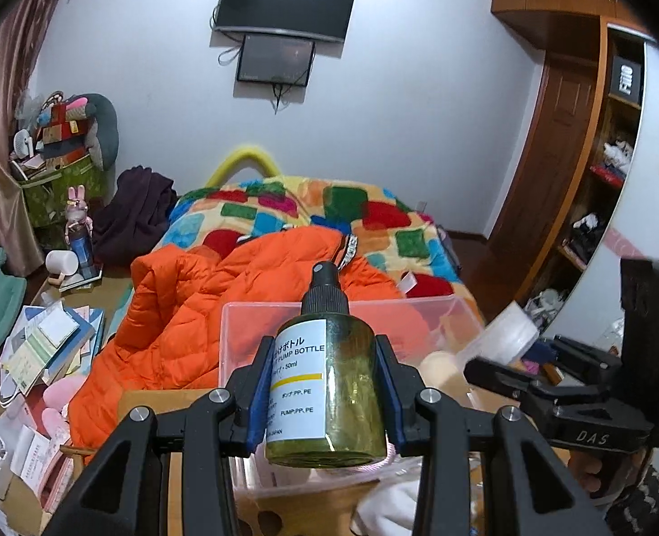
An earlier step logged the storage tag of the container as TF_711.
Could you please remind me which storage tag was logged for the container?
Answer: The storage tag logged for the container was TF_711.
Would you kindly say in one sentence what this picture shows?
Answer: A black gripper is holding a greenish bottle with a black top in front of a cluttered bedroom.
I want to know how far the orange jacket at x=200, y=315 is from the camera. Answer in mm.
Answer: 324
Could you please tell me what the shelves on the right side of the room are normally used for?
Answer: Storing and displaying things.
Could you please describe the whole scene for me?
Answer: The photo shows a cluttered room with a bed covered by a colourful patchwork blanket and a puffy orange jacket. Black gripper jaws hold a bottle over a clear plastic container in the foreground, with papers and other items piled on the left. Two dark screens hang on the pale wall, and there is a brown door and shelving on the right.
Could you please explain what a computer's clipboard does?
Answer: It temporarily holds copied or cut content so that it can be pasted elsewhere.
